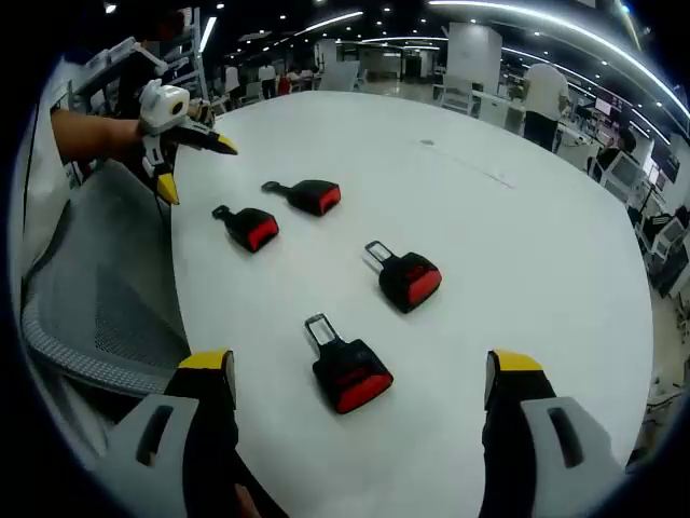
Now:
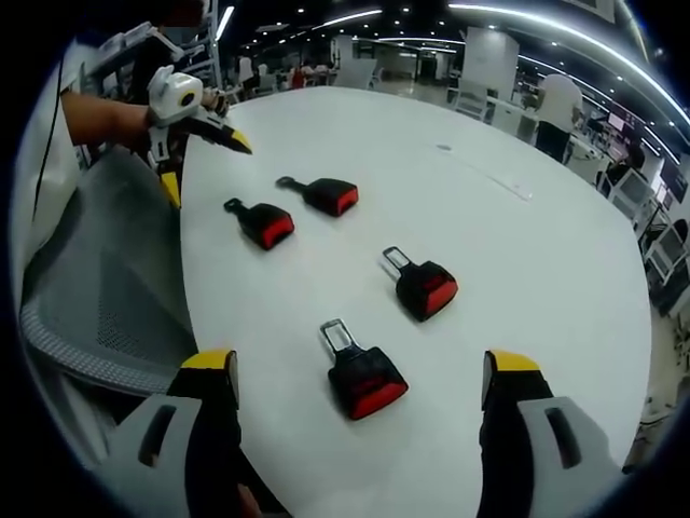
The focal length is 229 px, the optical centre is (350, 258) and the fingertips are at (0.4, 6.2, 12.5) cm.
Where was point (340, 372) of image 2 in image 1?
[324, 366]
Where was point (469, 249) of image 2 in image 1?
[454, 240]
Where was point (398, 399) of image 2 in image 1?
[384, 392]
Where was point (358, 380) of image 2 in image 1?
[342, 372]
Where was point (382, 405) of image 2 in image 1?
[368, 398]
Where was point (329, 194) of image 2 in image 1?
[312, 195]
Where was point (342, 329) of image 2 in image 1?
[325, 324]
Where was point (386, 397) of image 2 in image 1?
[371, 390]
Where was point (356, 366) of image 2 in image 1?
[339, 359]
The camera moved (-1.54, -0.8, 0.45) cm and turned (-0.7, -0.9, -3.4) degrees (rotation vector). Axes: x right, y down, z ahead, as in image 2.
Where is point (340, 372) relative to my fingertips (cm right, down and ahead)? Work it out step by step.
Same point in image 1: (324, 366)
Lens distortion: too large to triangulate
Depth by eye ≈ 16.3 cm
Right of the camera ≈ -0.8 cm
Down from the camera ≈ 8.9 cm
From the fingertips = (right, down, depth) − fingertips = (-0.8, 8.9, 16.3) − (0.4, 6.2, 12.5) = (-1.2, 2.7, 3.8) cm
If I closed now, would that point be between the fingertips? no
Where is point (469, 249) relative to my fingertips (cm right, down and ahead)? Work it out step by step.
Same point in image 1: (454, 240)
Lens distortion: too large to triangulate
Depth by eye ≈ 29.4 cm
Right of the camera ≈ 16.8 cm
Down from the camera ≈ -1.3 cm
From the fingertips = (right, down, depth) − fingertips = (16.8, -1.3, 29.4) − (0.4, 6.2, 12.5) = (16.4, -7.5, 16.9) cm
If I closed now, would that point be between the fingertips? no
